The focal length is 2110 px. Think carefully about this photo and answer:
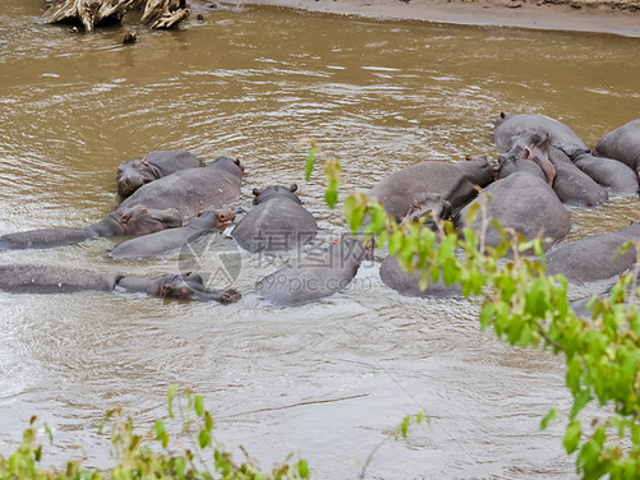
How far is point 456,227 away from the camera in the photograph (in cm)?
1423

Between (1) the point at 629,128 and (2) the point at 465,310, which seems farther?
(1) the point at 629,128

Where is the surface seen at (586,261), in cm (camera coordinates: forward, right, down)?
(1247, 157, 12)

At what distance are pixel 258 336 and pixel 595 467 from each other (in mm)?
6752

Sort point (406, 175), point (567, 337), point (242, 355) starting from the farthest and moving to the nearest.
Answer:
point (406, 175) > point (242, 355) > point (567, 337)

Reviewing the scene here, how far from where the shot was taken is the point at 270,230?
524 inches

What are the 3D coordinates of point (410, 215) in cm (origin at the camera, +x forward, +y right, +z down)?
(1399, 60, -16)

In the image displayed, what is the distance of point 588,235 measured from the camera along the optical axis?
13821mm

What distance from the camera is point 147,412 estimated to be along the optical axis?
30.7ft

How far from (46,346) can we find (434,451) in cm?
271

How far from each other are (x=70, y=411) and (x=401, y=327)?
2391 millimetres

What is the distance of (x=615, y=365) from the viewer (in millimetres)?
4304

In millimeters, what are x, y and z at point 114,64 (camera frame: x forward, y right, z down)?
(21077, -2057, -1757)

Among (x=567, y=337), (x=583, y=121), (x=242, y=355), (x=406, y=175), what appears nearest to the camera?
(x=567, y=337)

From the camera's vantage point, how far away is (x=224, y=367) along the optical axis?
10299 millimetres

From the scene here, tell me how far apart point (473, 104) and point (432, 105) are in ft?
1.30

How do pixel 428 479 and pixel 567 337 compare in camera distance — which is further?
pixel 428 479

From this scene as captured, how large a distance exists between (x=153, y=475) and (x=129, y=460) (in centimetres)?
9

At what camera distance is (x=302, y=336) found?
11.0 metres

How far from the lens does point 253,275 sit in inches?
501

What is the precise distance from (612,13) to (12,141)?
8.74 m

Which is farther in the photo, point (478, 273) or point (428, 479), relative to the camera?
point (428, 479)

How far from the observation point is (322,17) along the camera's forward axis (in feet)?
79.3
